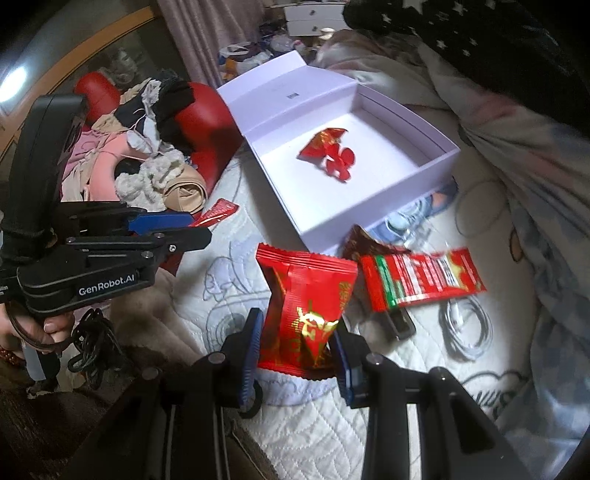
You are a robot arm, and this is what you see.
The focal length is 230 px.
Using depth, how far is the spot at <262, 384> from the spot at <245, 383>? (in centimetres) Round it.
Taking depth into account, the spot at <262, 384> and the spot at <245, 383> are 18 centimetres apart.
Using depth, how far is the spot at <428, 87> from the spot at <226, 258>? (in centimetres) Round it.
Taking depth into account, the spot at <428, 87> and the spot at <226, 258> are 45 centimetres apart.
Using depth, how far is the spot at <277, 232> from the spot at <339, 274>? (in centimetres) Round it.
Taking depth into account, the spot at <277, 232> and the spot at <339, 274> are 19 centimetres apart.
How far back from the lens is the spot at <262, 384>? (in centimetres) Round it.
Looking through the camera, the spot at <262, 384> is about 22 centimetres away.
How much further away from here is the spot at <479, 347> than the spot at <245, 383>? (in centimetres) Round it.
Compared with the spot at <245, 383>, the spot at <479, 347> is farther from the lens by 9 centimetres.
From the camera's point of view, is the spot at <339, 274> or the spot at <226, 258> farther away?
Of the spot at <226, 258> and the spot at <339, 274>, the one with the larger depth is the spot at <226, 258>.
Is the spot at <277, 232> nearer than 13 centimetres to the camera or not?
No
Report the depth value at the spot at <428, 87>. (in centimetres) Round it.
In camera coordinates, the spot at <428, 87> has a depth of 27 centimetres.
